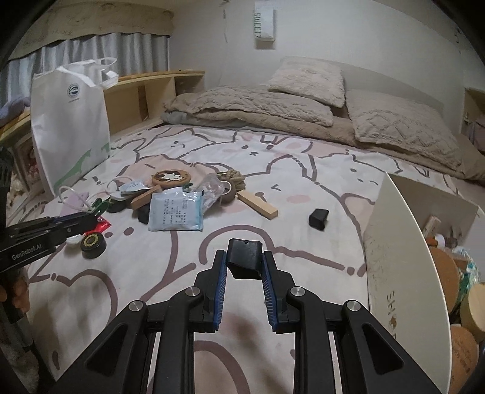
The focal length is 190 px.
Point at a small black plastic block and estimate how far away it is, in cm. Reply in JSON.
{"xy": [244, 258], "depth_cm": 11.4}
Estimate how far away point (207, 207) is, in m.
0.304
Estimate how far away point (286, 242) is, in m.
0.256
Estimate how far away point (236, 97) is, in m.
0.733
